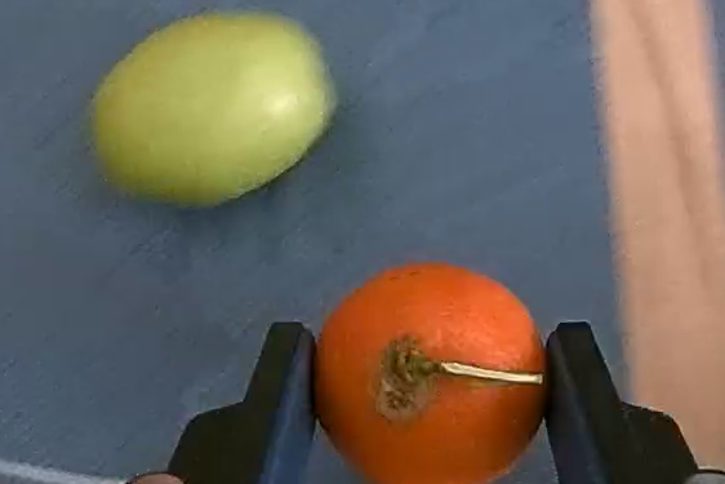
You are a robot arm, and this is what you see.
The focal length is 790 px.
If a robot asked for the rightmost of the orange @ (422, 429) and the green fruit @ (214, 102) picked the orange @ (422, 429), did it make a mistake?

no

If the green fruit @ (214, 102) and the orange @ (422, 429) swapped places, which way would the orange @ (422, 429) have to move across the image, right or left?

left

